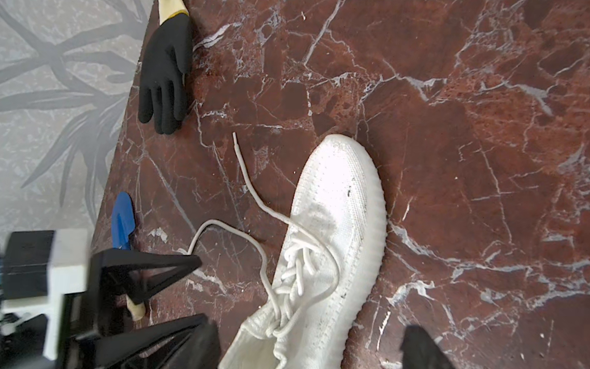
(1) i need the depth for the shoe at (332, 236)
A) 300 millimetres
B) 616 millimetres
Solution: A) 300 millimetres
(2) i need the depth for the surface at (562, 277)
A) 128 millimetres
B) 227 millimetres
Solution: B) 227 millimetres
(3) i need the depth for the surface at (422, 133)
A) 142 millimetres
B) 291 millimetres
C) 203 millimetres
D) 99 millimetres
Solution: B) 291 millimetres
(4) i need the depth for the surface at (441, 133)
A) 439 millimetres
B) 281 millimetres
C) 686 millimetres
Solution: B) 281 millimetres
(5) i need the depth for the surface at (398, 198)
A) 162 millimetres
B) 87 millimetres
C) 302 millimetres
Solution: C) 302 millimetres
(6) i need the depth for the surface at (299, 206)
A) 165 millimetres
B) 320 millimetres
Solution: B) 320 millimetres
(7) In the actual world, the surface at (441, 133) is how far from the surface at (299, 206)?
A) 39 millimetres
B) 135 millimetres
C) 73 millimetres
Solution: B) 135 millimetres
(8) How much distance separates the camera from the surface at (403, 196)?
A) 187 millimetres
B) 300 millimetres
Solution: B) 300 millimetres
